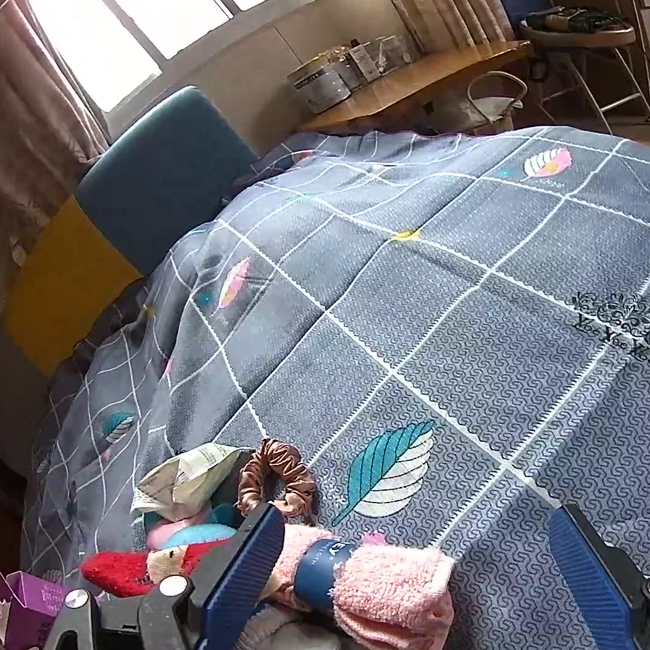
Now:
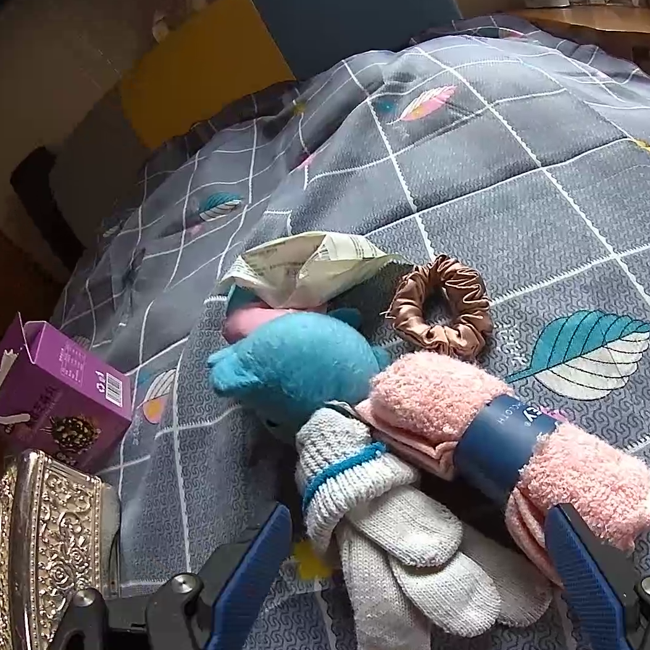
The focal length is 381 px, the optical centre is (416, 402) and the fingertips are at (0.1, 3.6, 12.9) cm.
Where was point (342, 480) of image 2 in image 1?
[247, 629]
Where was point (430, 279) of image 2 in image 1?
[263, 462]
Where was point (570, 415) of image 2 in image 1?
[385, 530]
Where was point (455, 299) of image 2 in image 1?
[281, 473]
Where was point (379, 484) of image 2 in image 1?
[269, 626]
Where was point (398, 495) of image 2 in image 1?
[286, 629]
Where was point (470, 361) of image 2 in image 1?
[297, 521]
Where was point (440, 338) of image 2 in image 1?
[277, 509]
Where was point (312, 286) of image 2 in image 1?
[185, 503]
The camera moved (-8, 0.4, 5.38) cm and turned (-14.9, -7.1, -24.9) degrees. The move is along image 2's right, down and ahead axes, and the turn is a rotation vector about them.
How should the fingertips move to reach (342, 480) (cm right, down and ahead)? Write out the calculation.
Same point in image 1: (247, 629)
Lens distortion: too large to triangulate
Depth ≈ 13.7 cm
Right of the camera = (x - centre x) · depth / focal length = (342 - 416) · 13.7 / 381 = -2.7 cm
Down from the camera = (y - centre y) · depth / focal length = (480 - 402) · 13.7 / 381 = 2.8 cm
From the fingertips = (right, down, depth) - fingertips = (-2.7, 2.8, 13.7) - (0.1, 3.6, 12.9) = (-2.8, -0.8, 0.8) cm
Between the fingers? maybe
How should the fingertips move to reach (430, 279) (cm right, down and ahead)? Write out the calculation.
Same point in image 1: (263, 462)
Lens distortion: too large to triangulate
Depth ≈ 21.0 cm
Right of the camera ≈ 0.8 cm
Down from the camera ≈ -7.0 cm
From the fingertips = (right, down, depth) - fingertips = (0.8, -7.0, 21.0) - (0.1, 3.6, 12.9) = (0.7, -10.6, 8.1) cm
Between the fingers? no
